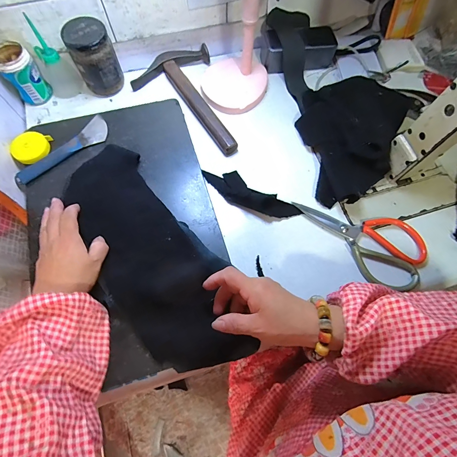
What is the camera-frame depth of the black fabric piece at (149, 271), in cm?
36.3
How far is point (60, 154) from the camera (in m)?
0.413
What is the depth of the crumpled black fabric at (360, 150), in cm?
44.7
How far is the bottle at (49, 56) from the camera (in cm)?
45.0
